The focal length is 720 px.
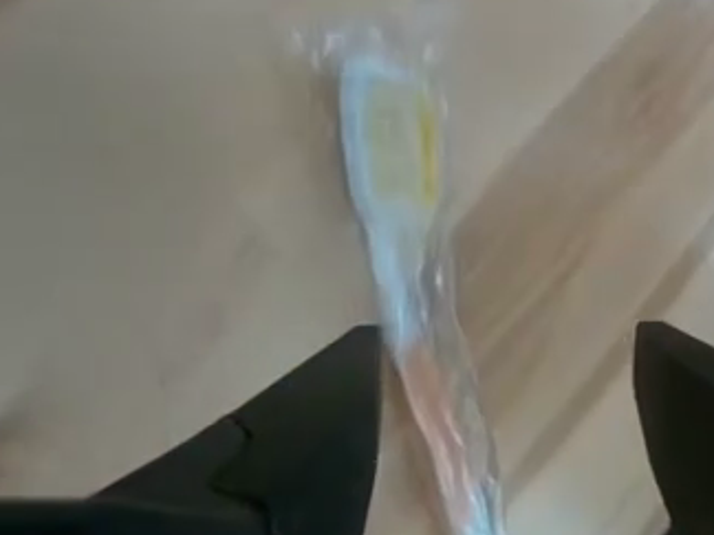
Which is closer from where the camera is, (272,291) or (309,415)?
(309,415)

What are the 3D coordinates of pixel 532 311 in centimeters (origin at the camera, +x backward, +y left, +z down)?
(-19.2, -4.8, 1.2)

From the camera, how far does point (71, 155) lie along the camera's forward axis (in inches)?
4.41

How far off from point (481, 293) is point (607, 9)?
7.7 cm

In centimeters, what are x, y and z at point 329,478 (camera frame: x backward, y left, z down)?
(-7.6, 0.3, 2.2)

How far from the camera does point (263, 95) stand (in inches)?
4.92

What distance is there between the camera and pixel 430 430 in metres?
0.185

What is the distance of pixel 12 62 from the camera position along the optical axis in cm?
10.3

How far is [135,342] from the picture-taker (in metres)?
0.130

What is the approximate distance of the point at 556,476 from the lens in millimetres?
233

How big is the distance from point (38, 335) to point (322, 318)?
53 mm

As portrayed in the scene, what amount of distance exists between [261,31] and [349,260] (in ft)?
0.165

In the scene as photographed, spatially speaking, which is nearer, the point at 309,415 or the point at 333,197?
the point at 309,415

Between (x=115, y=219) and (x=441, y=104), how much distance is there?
0.068 meters

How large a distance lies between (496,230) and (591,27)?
5.4 centimetres

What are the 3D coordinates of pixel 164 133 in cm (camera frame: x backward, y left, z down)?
(-11.8, 3.0, -2.2)

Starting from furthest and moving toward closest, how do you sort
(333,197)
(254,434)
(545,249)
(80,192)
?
(545,249), (333,197), (80,192), (254,434)

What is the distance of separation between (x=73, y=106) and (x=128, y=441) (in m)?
0.062

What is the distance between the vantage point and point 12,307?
116 millimetres

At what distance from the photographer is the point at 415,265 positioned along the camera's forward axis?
0.161 m

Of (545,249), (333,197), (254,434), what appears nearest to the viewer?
(254,434)

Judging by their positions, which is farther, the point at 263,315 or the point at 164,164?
the point at 263,315

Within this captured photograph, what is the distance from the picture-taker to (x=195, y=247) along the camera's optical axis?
0.129 m
